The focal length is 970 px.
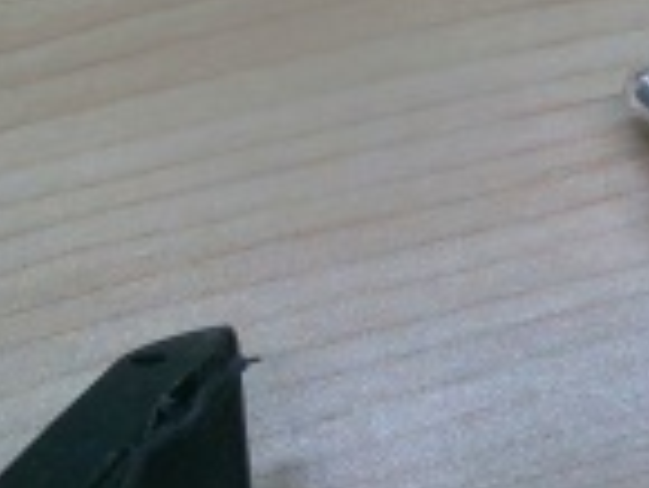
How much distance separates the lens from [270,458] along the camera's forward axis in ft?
0.36

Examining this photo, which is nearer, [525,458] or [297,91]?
[525,458]

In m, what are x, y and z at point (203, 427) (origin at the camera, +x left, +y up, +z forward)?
(0.010, -0.015, 0.081)

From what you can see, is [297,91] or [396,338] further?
[297,91]

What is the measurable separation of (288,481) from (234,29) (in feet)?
0.23

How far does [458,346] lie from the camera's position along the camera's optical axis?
4.49 inches

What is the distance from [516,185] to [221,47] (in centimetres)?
4.9

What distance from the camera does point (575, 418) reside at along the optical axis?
0.350 ft

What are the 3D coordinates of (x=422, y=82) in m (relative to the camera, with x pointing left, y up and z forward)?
(-0.014, 0.023, 0.138)

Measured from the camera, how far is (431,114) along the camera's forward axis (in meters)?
0.14

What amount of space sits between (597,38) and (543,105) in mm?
15

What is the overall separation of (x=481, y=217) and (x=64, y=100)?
6.1cm

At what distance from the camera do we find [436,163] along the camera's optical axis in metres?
0.13

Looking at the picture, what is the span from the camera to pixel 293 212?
0.13 m

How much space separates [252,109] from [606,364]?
0.199ft

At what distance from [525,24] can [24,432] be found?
88 mm

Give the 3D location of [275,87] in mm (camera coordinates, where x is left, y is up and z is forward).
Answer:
(6, 22, 141)

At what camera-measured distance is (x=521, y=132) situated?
131 millimetres

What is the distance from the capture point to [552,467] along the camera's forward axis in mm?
104

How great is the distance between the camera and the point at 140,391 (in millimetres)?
81
